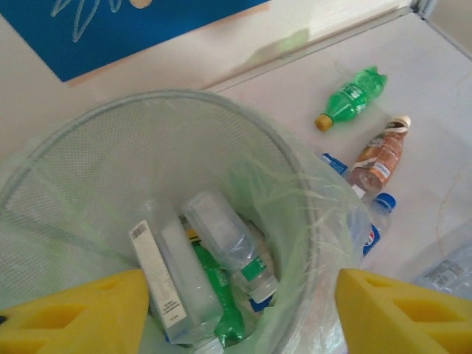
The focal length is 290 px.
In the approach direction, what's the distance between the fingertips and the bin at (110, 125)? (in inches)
8.2in

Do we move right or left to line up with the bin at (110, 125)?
left

